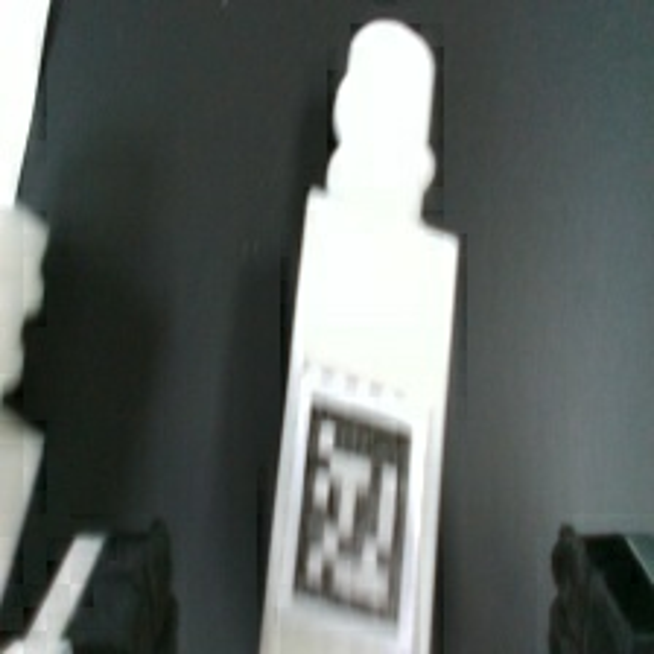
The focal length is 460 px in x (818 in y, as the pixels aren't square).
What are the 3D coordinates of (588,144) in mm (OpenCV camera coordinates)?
(75, -29, 135)

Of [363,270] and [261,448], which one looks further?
[261,448]

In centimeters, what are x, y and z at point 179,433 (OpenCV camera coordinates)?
(-4.0, 1.6, 12.0)

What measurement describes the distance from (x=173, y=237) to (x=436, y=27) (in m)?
0.082

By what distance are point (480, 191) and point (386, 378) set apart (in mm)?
53

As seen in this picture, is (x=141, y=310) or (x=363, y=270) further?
(x=141, y=310)

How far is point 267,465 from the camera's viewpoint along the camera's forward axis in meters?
0.121

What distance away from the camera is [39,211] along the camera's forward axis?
0.408 feet

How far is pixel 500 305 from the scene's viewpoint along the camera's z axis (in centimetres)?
12.8

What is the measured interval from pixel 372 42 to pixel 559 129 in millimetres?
61

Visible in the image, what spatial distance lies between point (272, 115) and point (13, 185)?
0.070 meters

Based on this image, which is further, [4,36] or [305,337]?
[4,36]

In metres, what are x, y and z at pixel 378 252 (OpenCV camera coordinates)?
(0.010, -0.008, 0.100)

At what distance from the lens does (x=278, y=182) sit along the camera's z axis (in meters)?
0.129

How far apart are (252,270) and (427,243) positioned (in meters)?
0.050

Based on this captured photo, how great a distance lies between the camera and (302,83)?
13.3 cm

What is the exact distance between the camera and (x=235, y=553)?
0.118 m

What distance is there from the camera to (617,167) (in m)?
0.135

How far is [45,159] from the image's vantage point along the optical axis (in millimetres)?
126

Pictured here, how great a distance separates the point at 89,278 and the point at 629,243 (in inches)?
5.93

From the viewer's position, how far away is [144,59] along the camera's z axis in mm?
129
